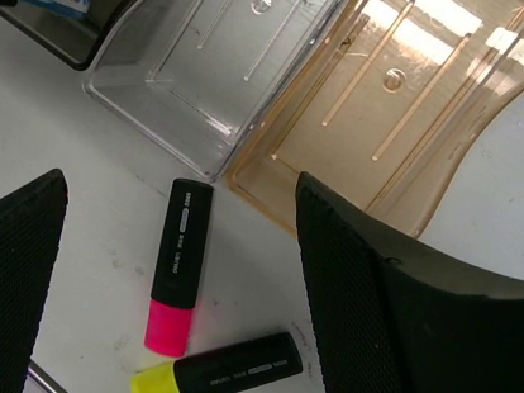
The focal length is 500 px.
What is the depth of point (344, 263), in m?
0.10
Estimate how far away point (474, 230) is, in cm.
25.6
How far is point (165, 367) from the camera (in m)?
0.30
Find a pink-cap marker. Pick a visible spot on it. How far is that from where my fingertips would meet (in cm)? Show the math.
Where the fingertips would meet: at (179, 182), depth ≈ 14.9 cm
Pink-cap marker: at (176, 284), depth ≈ 28.8 cm
Ahead = object depth - fingertip depth = 28.8 - 14.9 = 13.9 cm
Right of the fingertips ≈ -0.7 cm
Down from the fingertips ≈ 7.5 cm
Total distance = √(ahead² + right² + down²) = √(13.9² + (-0.7)² + 7.5²) = 15.8 cm
